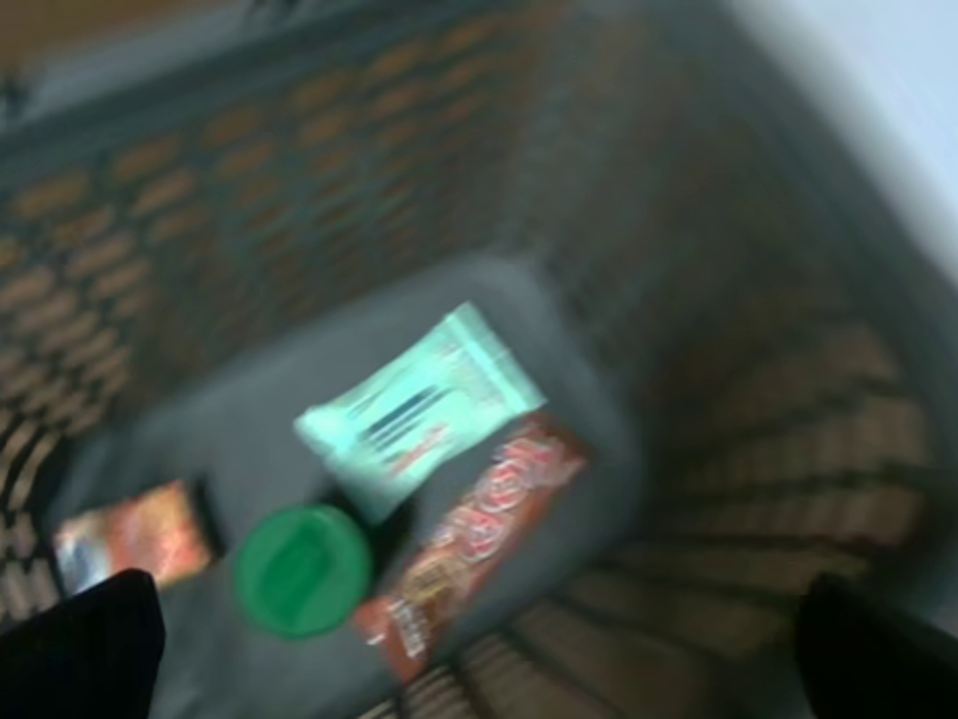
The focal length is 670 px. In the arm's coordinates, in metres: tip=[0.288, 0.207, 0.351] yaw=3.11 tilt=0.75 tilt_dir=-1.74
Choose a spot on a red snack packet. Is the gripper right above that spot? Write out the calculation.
Red snack packet: at (401, 620)
Where the gripper would land: (396, 579)
Offset right in the image ≈ 0.005 m
Offset up in the image ≈ -0.023 m
Image right, in the arm's axes = (cos(yaw), sin(yaw)) = (cos(3.11), sin(3.11)) = (-1.000, 0.032)
Image up, in the arm's axes = (-sin(yaw), cos(yaw)) = (-0.032, -1.000)
Move = offset right × image right + offset up × image up = 0.005 × (-1.000, 0.032) + (-0.023) × (-0.032, -1.000) = (-0.004, 0.023) m
Target = tip + move = (0.288, 0.207) + (-0.004, 0.023) = (0.284, 0.230) m
Distance to move = √((-0.004)² + 0.023²) = 0.023 m
Lined up (within 0.02 m)? 0.023 ≥ 0.02, so no
